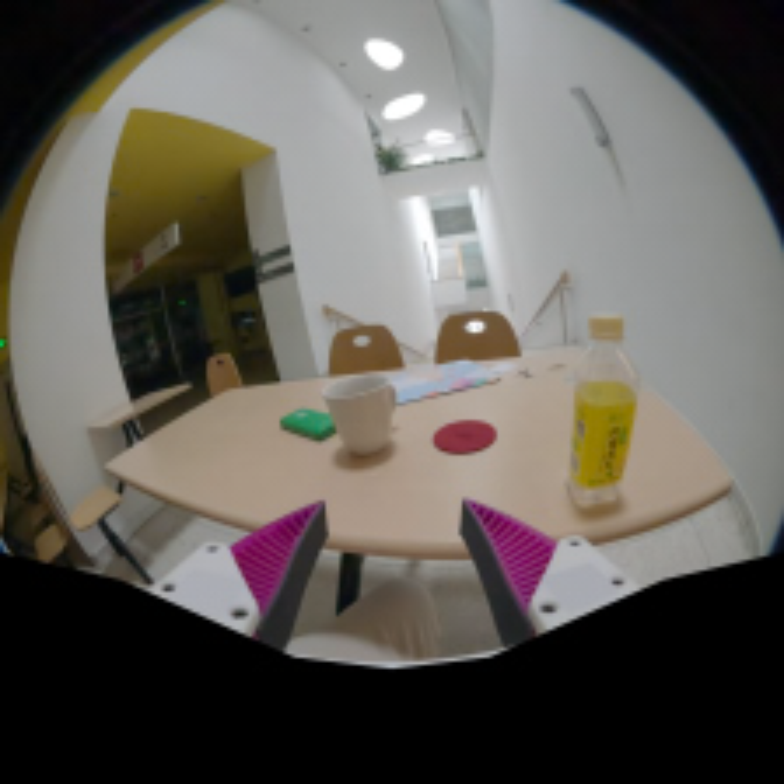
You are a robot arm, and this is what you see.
How much jaw opening does the white mug require?
Answer:
3.1 in
the depth at the red round coaster?
Answer:
16.4 in
